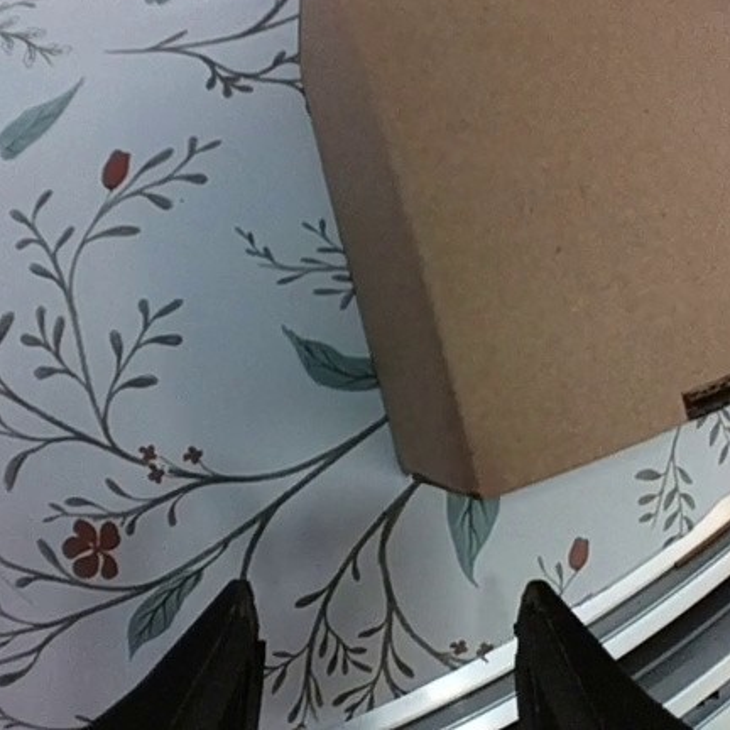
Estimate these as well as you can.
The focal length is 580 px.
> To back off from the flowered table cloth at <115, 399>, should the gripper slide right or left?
right
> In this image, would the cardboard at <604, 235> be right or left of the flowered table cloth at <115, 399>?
right
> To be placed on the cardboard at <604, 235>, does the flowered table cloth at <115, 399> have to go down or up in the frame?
up
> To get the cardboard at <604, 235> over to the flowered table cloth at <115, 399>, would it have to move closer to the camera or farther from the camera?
farther
